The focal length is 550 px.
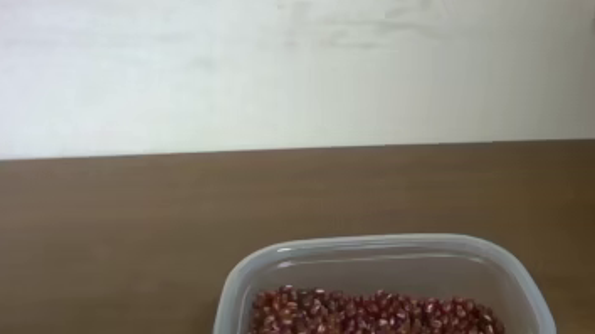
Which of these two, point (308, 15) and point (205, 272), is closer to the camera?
point (205, 272)

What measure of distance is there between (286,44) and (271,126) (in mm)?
93

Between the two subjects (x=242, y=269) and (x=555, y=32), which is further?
(x=555, y=32)

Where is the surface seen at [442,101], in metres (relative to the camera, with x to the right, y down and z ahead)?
(0.165, -0.074, 0.608)

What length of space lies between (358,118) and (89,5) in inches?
11.40

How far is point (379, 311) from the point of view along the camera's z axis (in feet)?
1.008

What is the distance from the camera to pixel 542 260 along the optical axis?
0.407m

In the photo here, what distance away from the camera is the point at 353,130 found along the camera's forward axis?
624mm

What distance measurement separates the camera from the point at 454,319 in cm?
29.7

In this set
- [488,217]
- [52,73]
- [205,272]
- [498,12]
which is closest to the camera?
[205,272]

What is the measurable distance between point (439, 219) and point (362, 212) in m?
0.071

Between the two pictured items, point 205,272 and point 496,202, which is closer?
point 205,272

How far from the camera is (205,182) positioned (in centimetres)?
56.8

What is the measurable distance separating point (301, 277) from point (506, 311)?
0.385ft

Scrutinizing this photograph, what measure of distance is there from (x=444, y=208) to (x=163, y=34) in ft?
1.089

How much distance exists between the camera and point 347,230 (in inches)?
18.37

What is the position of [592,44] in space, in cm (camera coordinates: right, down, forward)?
(32.6, -13.7, 57.4)

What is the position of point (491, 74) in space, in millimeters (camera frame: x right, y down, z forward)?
(217, -103, 593)

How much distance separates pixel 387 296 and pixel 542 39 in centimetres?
39.8

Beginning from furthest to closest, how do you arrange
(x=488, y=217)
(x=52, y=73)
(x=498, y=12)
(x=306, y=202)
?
1. (x=52, y=73)
2. (x=498, y=12)
3. (x=306, y=202)
4. (x=488, y=217)

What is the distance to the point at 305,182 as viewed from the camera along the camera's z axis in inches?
21.86

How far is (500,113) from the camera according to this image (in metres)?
0.612

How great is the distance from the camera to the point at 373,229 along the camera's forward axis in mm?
466
